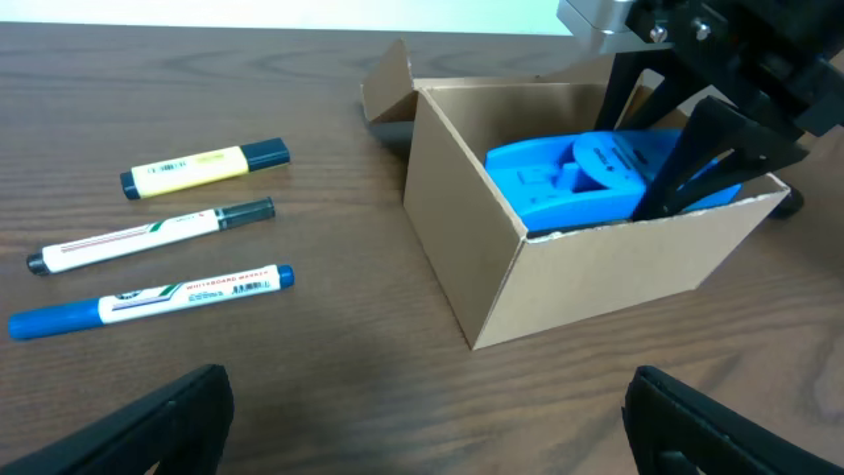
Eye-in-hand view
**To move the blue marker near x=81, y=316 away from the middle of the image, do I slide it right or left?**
left

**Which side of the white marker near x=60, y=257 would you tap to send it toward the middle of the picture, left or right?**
left

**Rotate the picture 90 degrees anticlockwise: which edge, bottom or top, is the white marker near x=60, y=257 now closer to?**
bottom

